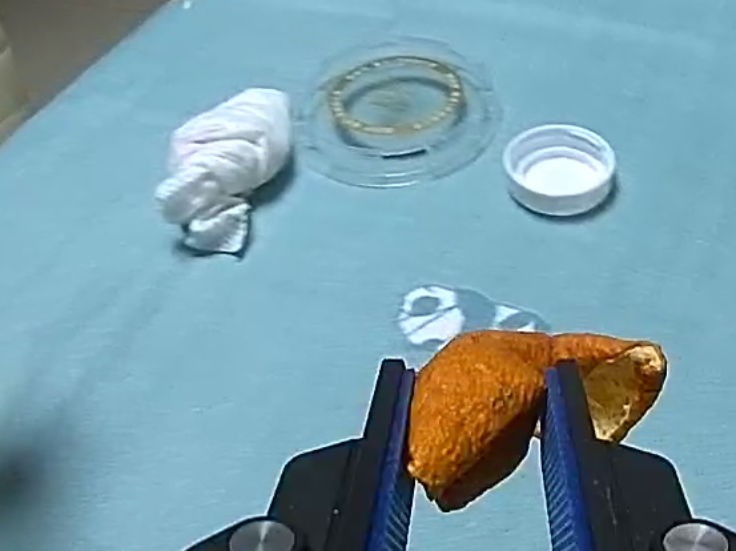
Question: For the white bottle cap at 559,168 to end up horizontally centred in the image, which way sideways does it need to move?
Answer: left

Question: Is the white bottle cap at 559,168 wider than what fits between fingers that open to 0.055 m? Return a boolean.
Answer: false

